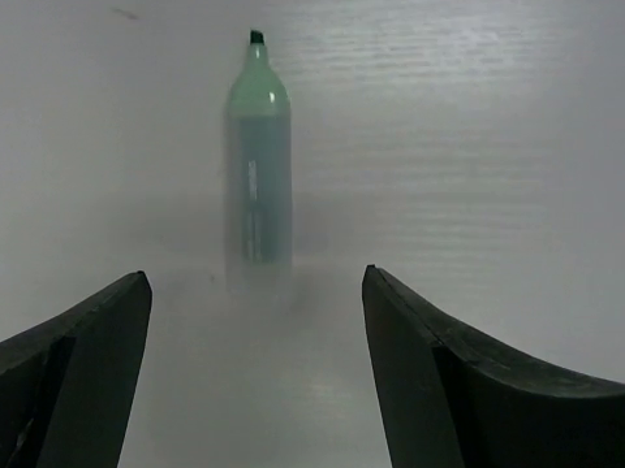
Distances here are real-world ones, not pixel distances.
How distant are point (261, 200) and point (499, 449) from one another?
0.480 feet

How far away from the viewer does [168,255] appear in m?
0.20

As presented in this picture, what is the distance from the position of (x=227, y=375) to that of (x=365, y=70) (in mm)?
133

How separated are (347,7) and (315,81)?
29 mm

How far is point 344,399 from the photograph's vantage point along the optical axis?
8.44 inches

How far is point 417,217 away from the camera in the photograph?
0.20 meters

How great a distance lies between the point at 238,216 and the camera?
0.20 m

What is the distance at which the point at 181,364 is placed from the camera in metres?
0.21

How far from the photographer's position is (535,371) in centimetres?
8.0

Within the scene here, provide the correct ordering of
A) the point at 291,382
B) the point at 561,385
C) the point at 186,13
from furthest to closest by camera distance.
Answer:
the point at 291,382, the point at 186,13, the point at 561,385

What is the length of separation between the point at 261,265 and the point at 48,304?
9.1 cm

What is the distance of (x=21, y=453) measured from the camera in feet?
0.24

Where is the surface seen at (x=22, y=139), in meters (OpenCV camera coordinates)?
(-0.116, -0.038, 0.196)

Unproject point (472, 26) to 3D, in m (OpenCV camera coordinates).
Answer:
(0.058, -0.076, 0.190)

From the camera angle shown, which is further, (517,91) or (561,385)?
(517,91)

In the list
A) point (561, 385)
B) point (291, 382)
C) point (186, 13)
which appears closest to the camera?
point (561, 385)

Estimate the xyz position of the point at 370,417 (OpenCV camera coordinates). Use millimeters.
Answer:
(23, 75, 216)

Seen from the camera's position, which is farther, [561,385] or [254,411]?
[254,411]

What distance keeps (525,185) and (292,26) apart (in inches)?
4.18

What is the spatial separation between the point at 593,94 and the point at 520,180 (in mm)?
40

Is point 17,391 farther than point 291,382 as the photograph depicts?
No

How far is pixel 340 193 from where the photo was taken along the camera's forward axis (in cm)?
20.0

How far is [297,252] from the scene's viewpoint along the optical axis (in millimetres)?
204
